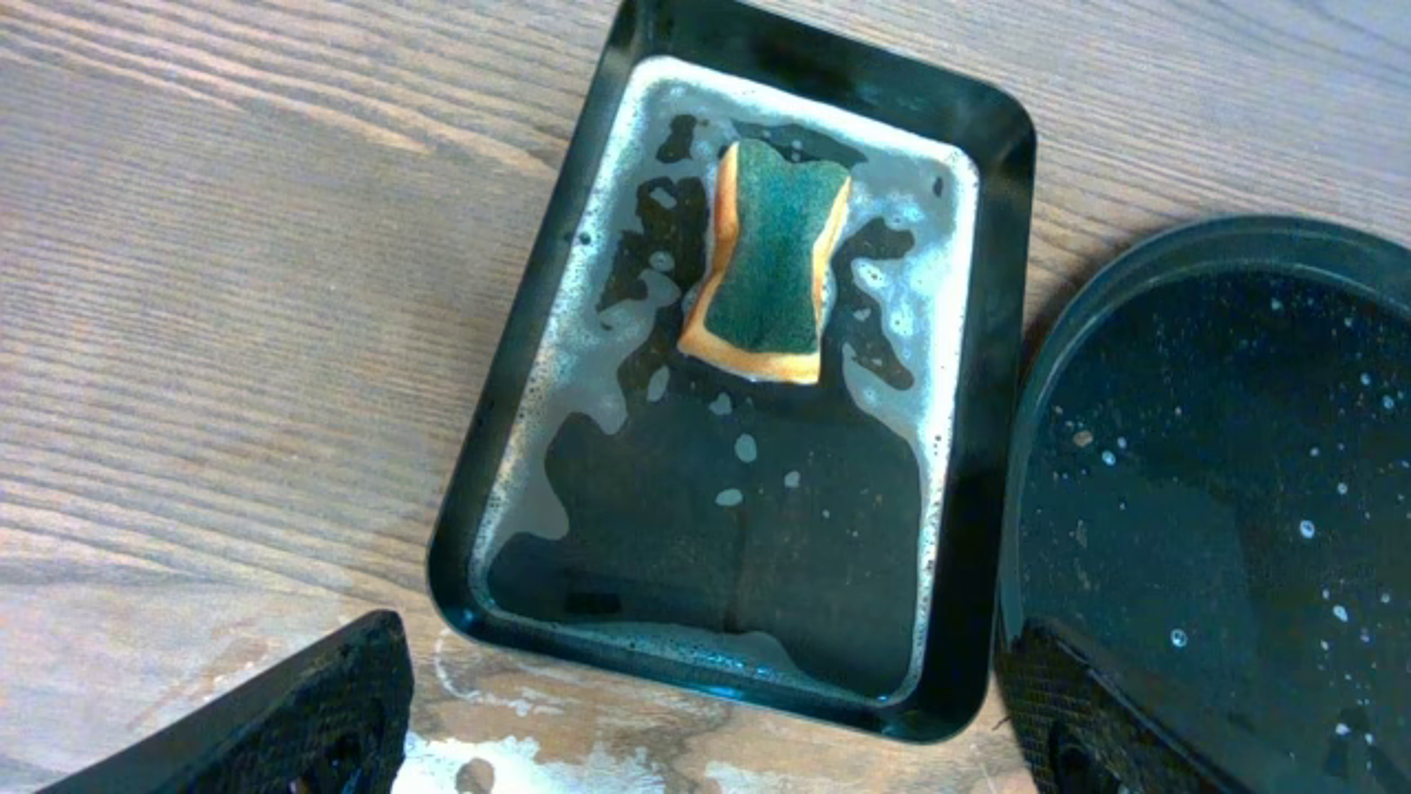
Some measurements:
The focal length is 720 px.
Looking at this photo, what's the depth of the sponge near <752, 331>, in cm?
Maybe 27.0 centimetres.

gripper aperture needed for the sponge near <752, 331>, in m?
Approximately 0.045 metres.

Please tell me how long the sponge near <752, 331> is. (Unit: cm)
Roughly 9.0 centimetres at its longest.

